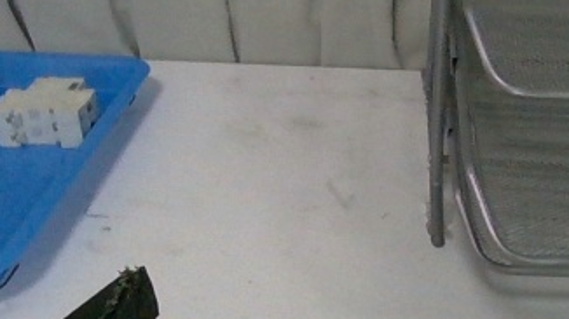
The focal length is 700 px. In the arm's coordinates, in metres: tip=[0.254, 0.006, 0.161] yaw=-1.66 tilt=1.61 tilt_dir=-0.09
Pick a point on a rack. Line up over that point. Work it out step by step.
Rack: pixel (454, 53)
Going straight down, the gripper lands: below the picture
Error right in the picture ~ 0.058 m
Error up in the picture ~ 0.369 m
Picture right, in the arm's axes = (cos(yaw), sin(yaw)) = (cos(-1.66), sin(-1.66)) = (-0.089, -0.996)
Picture up, in the arm's axes = (-sin(yaw), cos(yaw)) = (0.996, -0.089)
Move = error right * picture right + error up * picture up = 0.058 * (-0.089, -0.996) + 0.369 * (0.996, -0.089) = (0.362, -0.091) m
Goal = tip + move = (0.254, 0.006) + (0.362, -0.091) = (0.616, -0.085) m
Distance to move = sqrt(0.362**2 + (-0.091)**2) = 0.373 m
Already lined up (within 0.02 m)? 0.373 >= 0.02, so no
